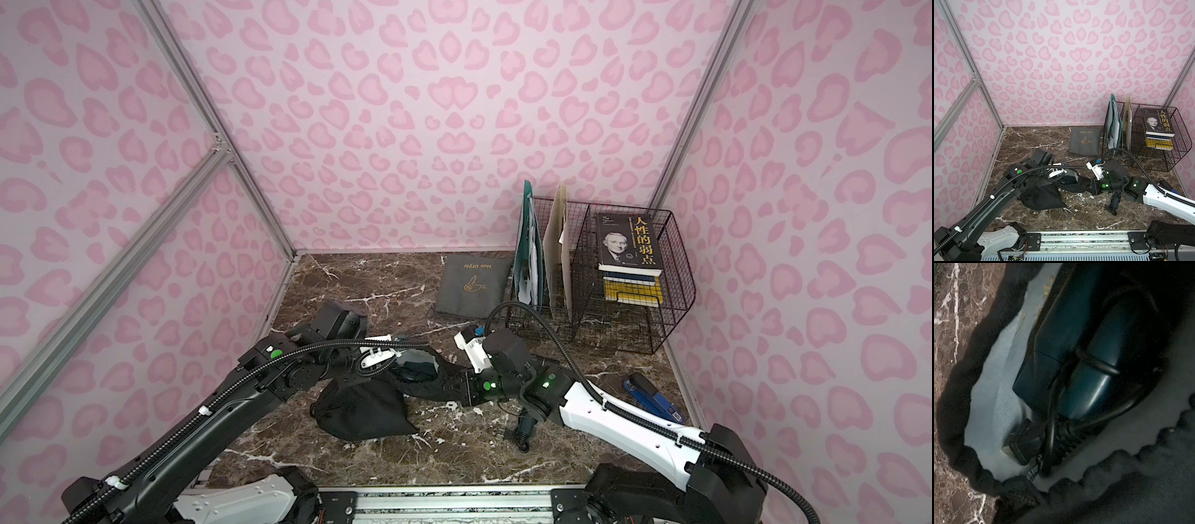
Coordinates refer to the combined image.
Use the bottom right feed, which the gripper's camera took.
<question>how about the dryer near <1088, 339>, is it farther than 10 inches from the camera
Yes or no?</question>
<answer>no</answer>
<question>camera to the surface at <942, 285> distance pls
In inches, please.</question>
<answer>12.2</answer>
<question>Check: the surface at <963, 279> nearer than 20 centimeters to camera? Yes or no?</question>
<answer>no</answer>
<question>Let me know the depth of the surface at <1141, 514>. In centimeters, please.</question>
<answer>20.1</answer>
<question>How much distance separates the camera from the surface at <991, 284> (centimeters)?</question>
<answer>29.7</answer>
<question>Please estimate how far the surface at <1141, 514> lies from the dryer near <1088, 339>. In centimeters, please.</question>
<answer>12.0</answer>
